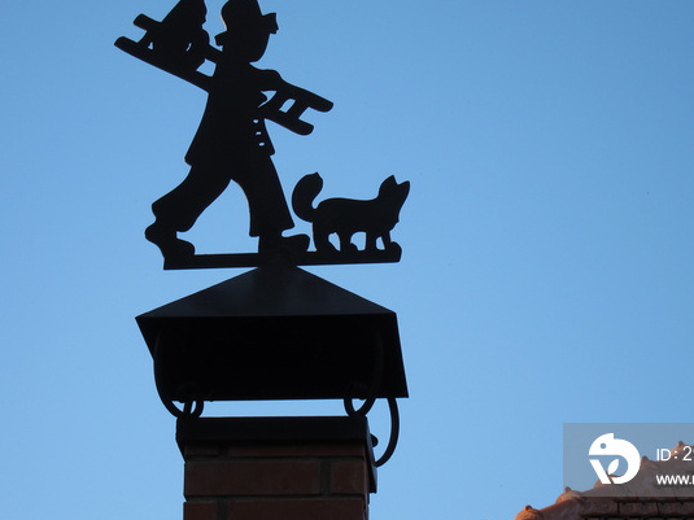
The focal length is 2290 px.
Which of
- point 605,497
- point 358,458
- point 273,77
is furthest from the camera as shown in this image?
point 605,497

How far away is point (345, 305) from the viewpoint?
17.0 feet

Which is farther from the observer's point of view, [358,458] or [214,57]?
[214,57]

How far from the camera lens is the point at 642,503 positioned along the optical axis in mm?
14300

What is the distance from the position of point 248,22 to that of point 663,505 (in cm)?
879

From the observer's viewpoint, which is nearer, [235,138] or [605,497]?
[235,138]

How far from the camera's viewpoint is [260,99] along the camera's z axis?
231 inches

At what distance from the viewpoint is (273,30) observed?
19.9 feet

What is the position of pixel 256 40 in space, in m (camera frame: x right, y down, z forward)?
(-0.24, -0.58, 6.01)

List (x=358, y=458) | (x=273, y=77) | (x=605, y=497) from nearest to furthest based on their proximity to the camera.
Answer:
(x=358, y=458) < (x=273, y=77) < (x=605, y=497)

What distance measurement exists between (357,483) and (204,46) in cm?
155

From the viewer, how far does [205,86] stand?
5.93 meters

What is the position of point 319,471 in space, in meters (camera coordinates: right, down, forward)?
(-0.06, 0.46, 4.98)

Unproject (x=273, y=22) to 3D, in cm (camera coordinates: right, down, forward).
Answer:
(-20, -63, 608)

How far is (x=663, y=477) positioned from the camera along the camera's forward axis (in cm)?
1495

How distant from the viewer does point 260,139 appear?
5.78 m

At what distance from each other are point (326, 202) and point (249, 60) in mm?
614

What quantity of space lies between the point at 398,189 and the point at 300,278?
0.37 m

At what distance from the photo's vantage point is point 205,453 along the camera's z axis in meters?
5.02

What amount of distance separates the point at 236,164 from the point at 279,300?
0.58 m

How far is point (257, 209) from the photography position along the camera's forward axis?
5.62 metres

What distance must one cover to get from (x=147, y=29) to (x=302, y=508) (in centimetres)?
170
